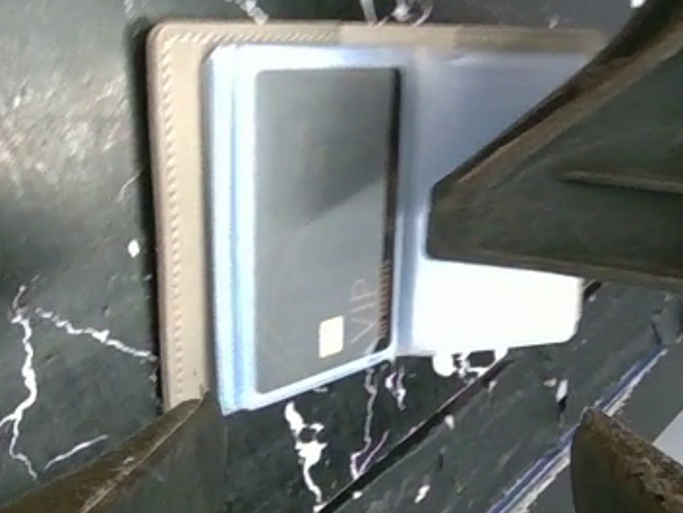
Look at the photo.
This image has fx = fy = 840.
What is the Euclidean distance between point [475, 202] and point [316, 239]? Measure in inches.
1.8

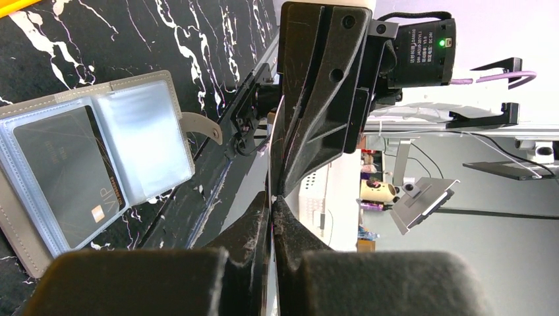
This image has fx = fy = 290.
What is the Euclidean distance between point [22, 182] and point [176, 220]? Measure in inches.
6.9

